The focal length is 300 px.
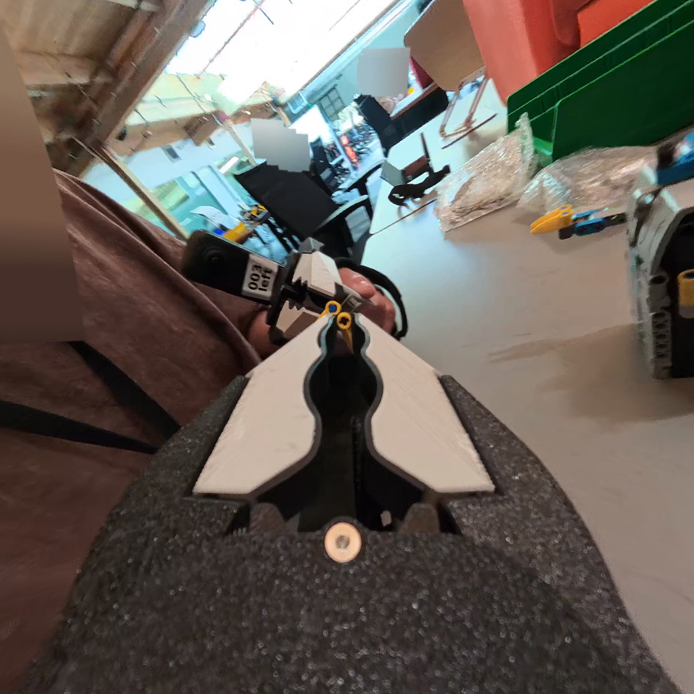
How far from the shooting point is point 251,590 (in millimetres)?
46

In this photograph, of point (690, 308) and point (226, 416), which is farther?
point (690, 308)

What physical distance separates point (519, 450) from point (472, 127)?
1136 millimetres

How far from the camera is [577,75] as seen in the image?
0.467 m

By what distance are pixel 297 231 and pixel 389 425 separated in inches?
48.75

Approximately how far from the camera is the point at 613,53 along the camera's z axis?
44.8cm

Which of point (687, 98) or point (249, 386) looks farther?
point (687, 98)

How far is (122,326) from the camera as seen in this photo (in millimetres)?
276

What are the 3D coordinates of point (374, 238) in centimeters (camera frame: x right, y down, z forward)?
(6.1, -25.2, 70.3)

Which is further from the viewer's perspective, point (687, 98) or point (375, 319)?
point (687, 98)

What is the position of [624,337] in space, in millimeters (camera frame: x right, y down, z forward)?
(200, -8, 221)

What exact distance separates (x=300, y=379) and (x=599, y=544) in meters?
0.177

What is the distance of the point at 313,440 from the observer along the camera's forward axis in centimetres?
7.4

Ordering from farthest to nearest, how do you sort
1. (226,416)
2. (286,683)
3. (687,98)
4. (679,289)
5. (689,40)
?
(687,98)
(689,40)
(679,289)
(226,416)
(286,683)

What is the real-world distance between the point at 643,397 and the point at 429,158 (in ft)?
3.266

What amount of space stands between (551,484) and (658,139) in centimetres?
51.9

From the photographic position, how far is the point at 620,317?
0.233m

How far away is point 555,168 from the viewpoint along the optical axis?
13.77 inches

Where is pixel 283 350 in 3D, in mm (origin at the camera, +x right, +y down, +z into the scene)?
(-23, 1, 106)

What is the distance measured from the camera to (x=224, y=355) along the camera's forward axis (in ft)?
1.176

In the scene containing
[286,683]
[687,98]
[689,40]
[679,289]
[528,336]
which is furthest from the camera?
[687,98]

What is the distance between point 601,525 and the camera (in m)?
0.157

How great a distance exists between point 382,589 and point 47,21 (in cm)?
549.6
